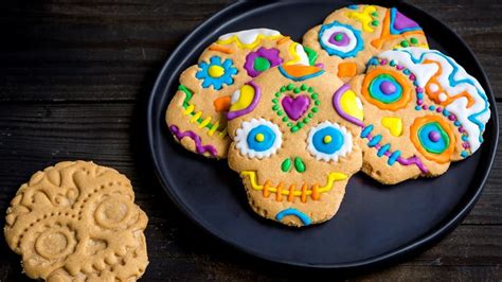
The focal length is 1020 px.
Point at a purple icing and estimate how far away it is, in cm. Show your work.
Location: (195, 139)
Opposite edges: (169, 126), (215, 154)
Span in pixels = √((215 − 169)² + (154 − 126)²) = 54 px
True span ≈ 3.1 cm
Distance = focal length × true span ÷ span in pixels = 1020 × 3.1 ÷ 54 = 58.6 cm
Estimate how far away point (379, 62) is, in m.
0.612
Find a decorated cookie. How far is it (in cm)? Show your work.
Location: (296, 143)
Opposite edges: (293, 67), (298, 226)
Span in pixels = √((298 − 293)² + (226 − 67)²) = 159 px
True span ≈ 9.1 cm
Distance = focal length × true span ÷ span in pixels = 1020 × 9.1 ÷ 159 = 58.4 cm
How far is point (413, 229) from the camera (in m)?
0.585
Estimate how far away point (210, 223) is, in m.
0.588
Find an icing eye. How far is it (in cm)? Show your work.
Location: (328, 141)
Opposite edges: (307, 141), (351, 142)
Span in pixels = √((351 − 307)² + (142 − 141)²) = 44 px
True span ≈ 2.5 cm
Distance = focal length × true span ÷ span in pixels = 1020 × 2.5 ÷ 44 = 58.0 cm
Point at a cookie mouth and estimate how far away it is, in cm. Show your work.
Location: (292, 187)
Opposite edges: (240, 176), (346, 178)
Span in pixels = √((346 − 240)² + (178 − 176)²) = 106 px
True span ≈ 6.0 cm
Distance = focal length × true span ÷ span in pixels = 1020 × 6.0 ÷ 106 = 57.7 cm
